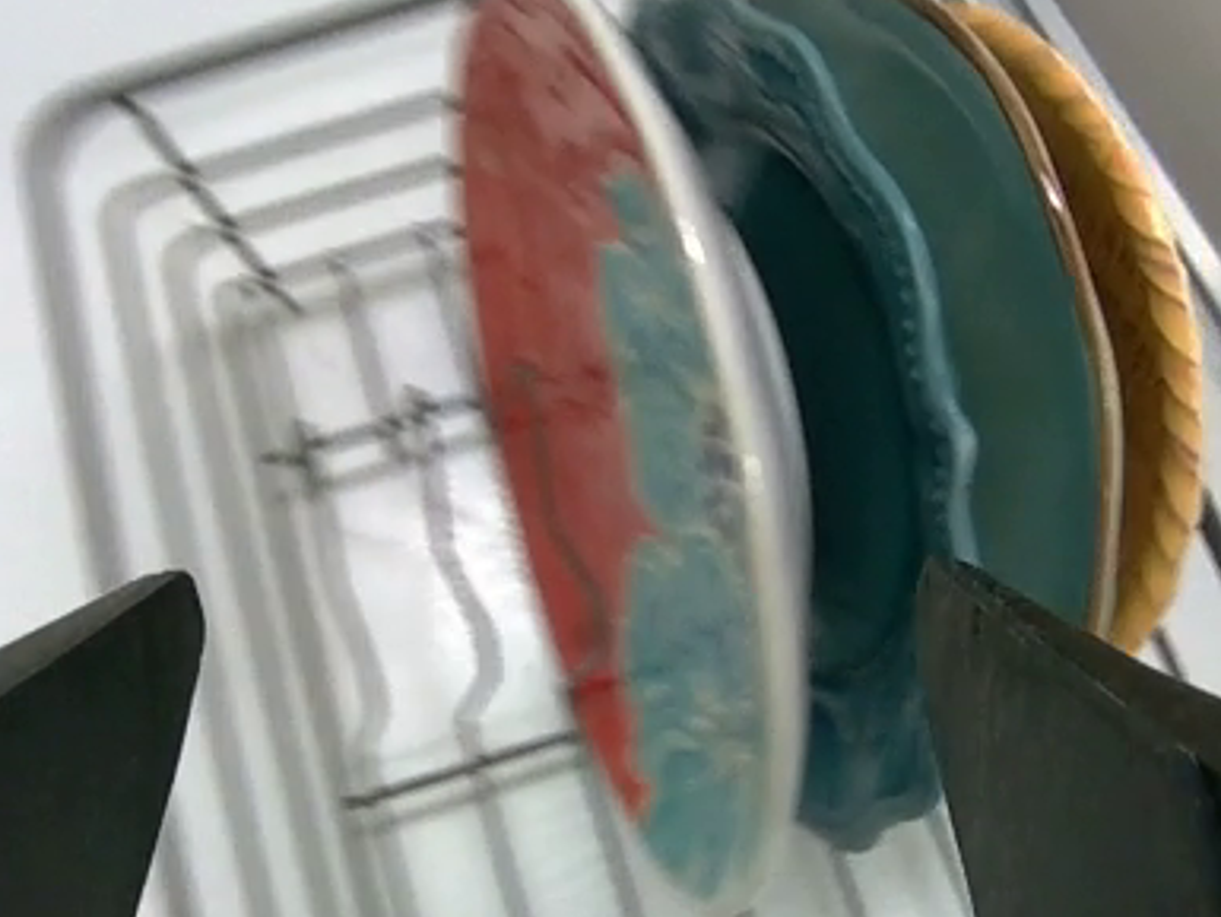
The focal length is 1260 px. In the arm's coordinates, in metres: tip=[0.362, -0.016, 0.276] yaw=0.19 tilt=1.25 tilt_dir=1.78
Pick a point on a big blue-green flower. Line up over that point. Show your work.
Big blue-green flower: at (696, 652)
Where the gripper would land: (627, 783)
Offset right in the picture ≈ 0.019 m
Offset up in the picture ≈ 0.023 m
Picture right, in the arm's axes = (cos(yaw), sin(yaw)) = (cos(0.19), sin(0.19)) = (0.982, 0.189)
Picture up, in the arm's axes = (-sin(yaw), cos(yaw)) = (-0.189, 0.982)
Move = offset right × picture right + offset up × picture up = 0.019 × (0.982, 0.189) + 0.023 × (-0.189, 0.982) = (0.014, 0.026) m
New position = tip + move = (0.362, -0.016) + (0.014, 0.026) = (0.376, 0.010) m
Distance to move = √(0.014² + 0.026²) = 0.030 m
Already lined up (within 0.02 m)? 0.030 ≥ 0.02, so no
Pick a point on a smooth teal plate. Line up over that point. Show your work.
Smooth teal plate: at (991, 239)
Where the gripper would land: (627, 783)
Offset right in the picture ≈ 0.071 m
Offset up in the picture ≈ 0.075 m
Picture right, in the arm's axes = (cos(yaw), sin(yaw)) = (cos(0.19), sin(0.19)) = (0.982, 0.189)
Picture up, in the arm's axes = (-sin(yaw), cos(yaw)) = (-0.189, 0.982)
Move = offset right × picture right + offset up × picture up = 0.071 × (0.982, 0.189) + 0.075 × (-0.189, 0.982) = (0.056, 0.087) m
New position = tip + move = (0.362, -0.016) + (0.056, 0.087) = (0.418, 0.071) m
Distance to move = √(0.056² + 0.087²) = 0.103 m
Already lined up (within 0.02 m)? 0.103 ≥ 0.02, so no
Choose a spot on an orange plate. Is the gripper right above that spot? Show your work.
Orange plate: at (1143, 398)
Where the gripper would land: (627, 783)
Offset right in the picture ≈ 0.106 m
Offset up in the picture ≈ 0.058 m
Picture right, in the arm's axes = (cos(yaw), sin(yaw)) = (cos(0.19), sin(0.19)) = (0.982, 0.189)
Picture up, in the arm's axes = (-sin(yaw), cos(yaw)) = (-0.189, 0.982)
Move = offset right × picture right + offset up × picture up = 0.106 × (0.982, 0.189) + 0.058 × (-0.189, 0.982) = (0.093, 0.077) m
New position = tip + move = (0.362, -0.016) + (0.093, 0.077) = (0.455, 0.061) m
Distance to move = √(0.093² + 0.077²) = 0.121 m
Lined up (within 0.02 m)? 0.121 ≥ 0.02, so no
